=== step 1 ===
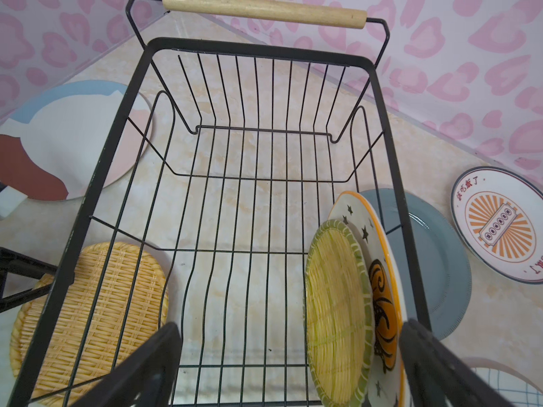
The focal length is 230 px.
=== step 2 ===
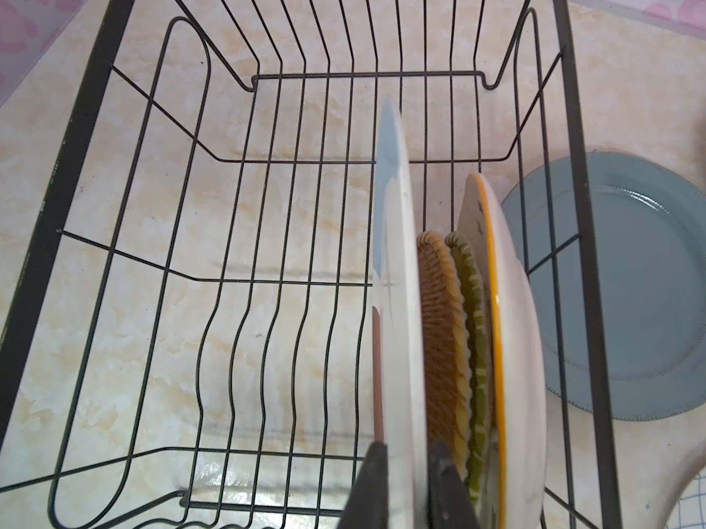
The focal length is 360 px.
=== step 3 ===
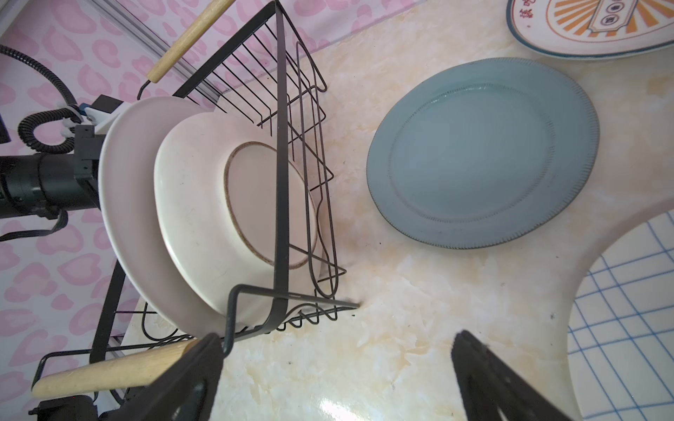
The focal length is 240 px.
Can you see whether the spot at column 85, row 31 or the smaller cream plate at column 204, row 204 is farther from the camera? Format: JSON {"result": "spot at column 85, row 31"}
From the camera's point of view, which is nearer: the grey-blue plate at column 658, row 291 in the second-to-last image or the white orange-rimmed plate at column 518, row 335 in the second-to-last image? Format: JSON {"result": "white orange-rimmed plate"}
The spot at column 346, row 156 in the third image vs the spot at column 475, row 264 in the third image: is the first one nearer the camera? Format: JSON {"result": false}
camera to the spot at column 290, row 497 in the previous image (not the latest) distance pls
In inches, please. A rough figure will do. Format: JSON {"result_in": 12}
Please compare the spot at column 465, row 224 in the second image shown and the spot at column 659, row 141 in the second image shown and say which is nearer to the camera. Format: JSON {"result": "spot at column 465, row 224 in the second image shown"}
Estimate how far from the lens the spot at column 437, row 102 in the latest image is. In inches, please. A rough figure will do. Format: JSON {"result_in": 12}
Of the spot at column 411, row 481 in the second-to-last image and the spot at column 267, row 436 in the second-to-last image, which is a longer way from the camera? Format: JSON {"result": "spot at column 267, row 436 in the second-to-last image"}
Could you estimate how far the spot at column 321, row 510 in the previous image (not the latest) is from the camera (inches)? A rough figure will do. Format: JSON {"result_in": 12}
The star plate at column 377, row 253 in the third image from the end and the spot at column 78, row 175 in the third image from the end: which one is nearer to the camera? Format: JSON {"result": "star plate at column 377, row 253 in the third image from the end"}
